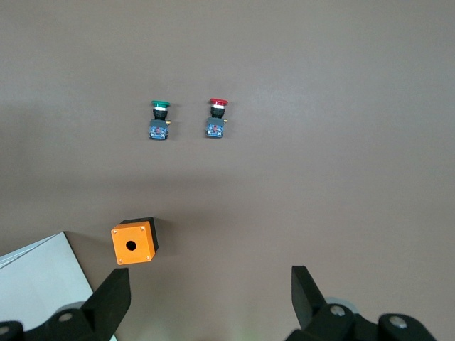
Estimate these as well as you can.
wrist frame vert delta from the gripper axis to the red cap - 6 in up
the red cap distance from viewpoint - 22 in
